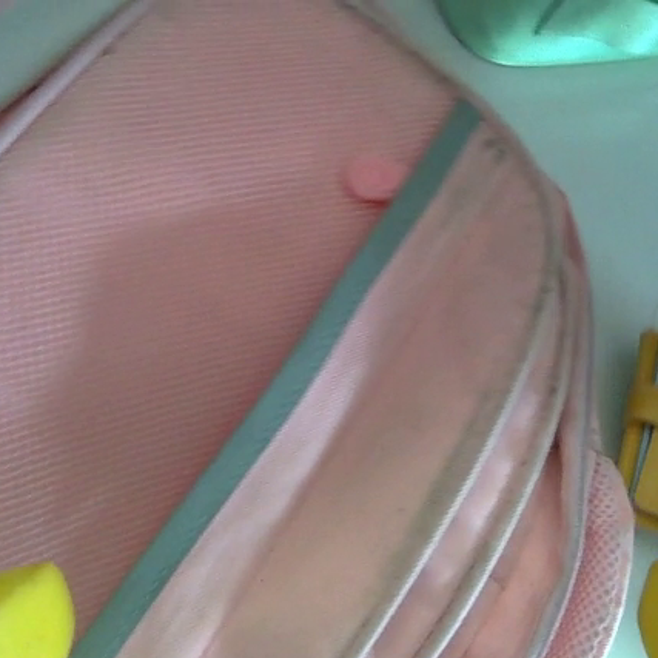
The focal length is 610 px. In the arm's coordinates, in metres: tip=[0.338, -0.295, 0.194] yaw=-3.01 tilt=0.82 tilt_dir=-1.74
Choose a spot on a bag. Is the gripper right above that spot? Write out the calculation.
Bag: pixel (222, 339)
Going straight down, the gripper lands at: (276, 586)
Offset right in the picture ≈ -0.018 m
Offset up in the picture ≈ 0.061 m
Picture right, in the arm's axes = (cos(yaw), sin(yaw)) = (cos(-3.01), sin(-3.01)) = (-0.991, -0.131)
Picture up, in the arm's axes = (-sin(yaw), cos(yaw)) = (0.131, -0.991)
Move = offset right * picture right + offset up * picture up = -0.018 * (-0.991, -0.131) + 0.061 * (0.131, -0.991) = (0.026, -0.058) m
New position = tip + move = (0.338, -0.295) + (0.026, -0.058) = (0.364, -0.353) m
Distance to move = sqrt(0.026^2 + (-0.058)^2) = 0.064 m
Lined up (within 0.02 m)? 0.064 >= 0.02, so no
